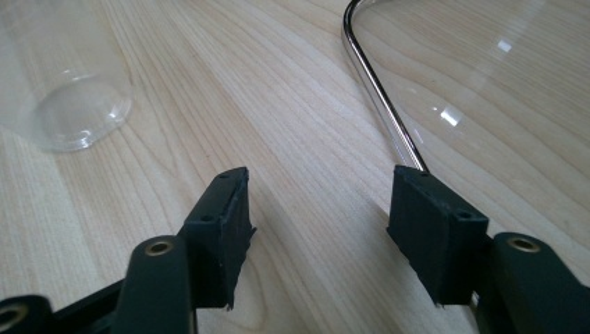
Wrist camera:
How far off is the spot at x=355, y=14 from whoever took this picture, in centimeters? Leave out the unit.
16.9

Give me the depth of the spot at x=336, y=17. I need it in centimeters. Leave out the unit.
16.9

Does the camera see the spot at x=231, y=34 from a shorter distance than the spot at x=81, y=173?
No

